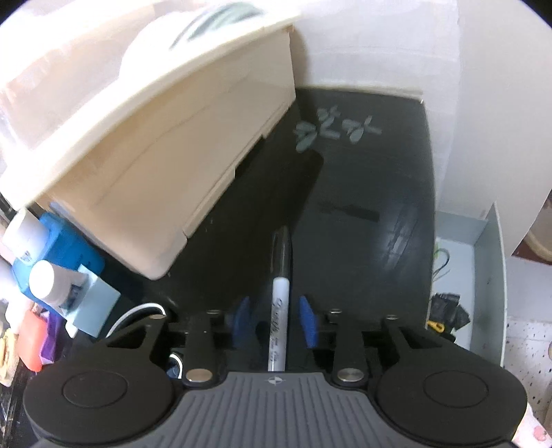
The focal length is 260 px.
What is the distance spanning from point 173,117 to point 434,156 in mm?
461

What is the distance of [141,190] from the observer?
6.54 inches

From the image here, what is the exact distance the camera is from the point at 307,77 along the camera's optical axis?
0.394m

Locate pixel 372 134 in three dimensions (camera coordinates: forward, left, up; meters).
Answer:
(0.289, -0.121, 0.134)

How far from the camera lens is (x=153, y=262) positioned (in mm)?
199

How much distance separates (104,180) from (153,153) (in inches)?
1.79

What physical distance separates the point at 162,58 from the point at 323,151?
0.673 feet

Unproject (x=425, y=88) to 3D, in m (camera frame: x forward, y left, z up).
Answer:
(0.315, -0.246, 0.250)

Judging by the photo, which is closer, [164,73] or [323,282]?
[164,73]

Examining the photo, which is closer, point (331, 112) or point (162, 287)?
point (162, 287)

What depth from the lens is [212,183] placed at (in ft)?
0.811

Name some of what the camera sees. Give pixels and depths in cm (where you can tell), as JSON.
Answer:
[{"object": "black-capped marker", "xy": [280, 293]}, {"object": "white bottle", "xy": [45, 279]}, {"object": "black table", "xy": [362, 179], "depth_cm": 24.3}, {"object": "blue box", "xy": [66, 248], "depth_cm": 18.7}, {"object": "cream plastic bin", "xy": [166, 138], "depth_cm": 16.9}]

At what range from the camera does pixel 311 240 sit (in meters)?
0.211

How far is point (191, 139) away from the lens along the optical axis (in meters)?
0.198

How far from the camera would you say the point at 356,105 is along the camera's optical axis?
0.344 meters

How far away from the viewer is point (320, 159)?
0.275 metres

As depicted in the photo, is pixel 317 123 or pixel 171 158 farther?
pixel 317 123

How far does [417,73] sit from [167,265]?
445 millimetres
